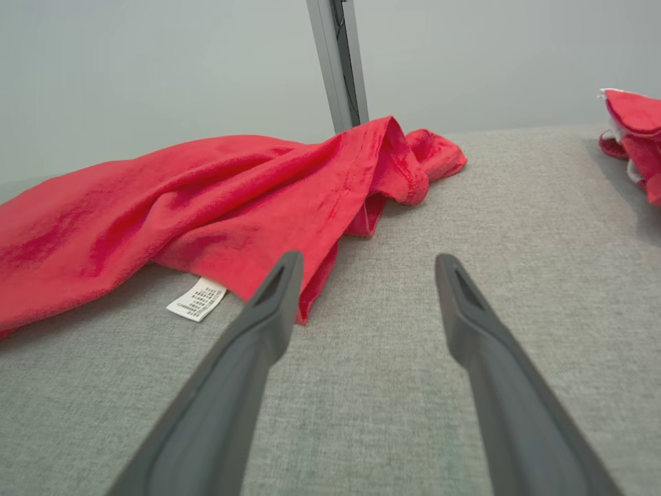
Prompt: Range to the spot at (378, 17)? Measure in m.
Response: About 0.526 m.

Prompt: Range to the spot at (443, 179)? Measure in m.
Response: About 0.252 m.

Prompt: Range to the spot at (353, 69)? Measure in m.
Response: About 0.587 m.

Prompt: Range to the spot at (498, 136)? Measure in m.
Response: About 0.314 m.

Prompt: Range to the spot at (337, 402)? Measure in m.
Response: About 0.139 m.

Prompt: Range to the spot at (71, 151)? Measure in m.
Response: About 0.808 m.

